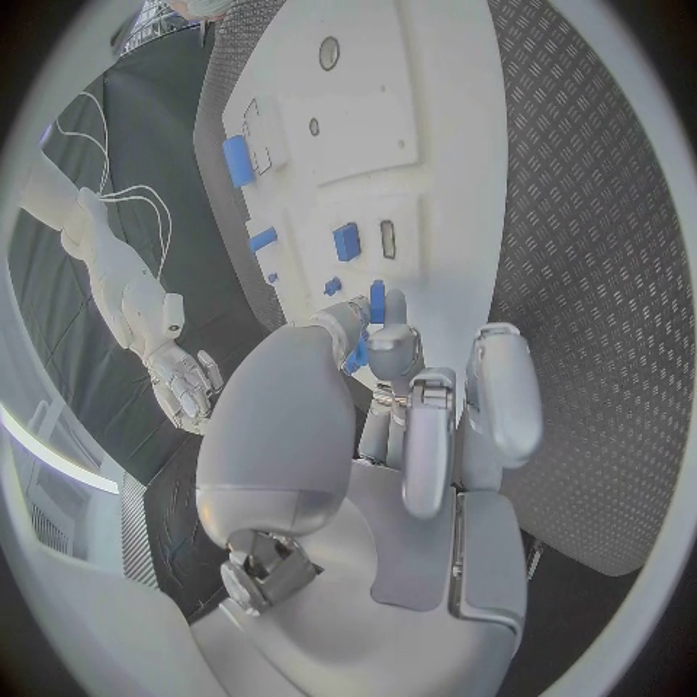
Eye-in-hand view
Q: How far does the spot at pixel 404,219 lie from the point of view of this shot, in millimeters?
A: 119 mm.
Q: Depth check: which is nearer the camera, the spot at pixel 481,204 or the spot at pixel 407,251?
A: The spot at pixel 481,204.
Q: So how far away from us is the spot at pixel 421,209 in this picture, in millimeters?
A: 111 mm.
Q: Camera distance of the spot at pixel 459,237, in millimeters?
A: 104 mm.
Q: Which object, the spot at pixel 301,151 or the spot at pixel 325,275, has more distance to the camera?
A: The spot at pixel 325,275.
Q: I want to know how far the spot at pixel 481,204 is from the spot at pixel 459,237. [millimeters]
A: 22 mm.
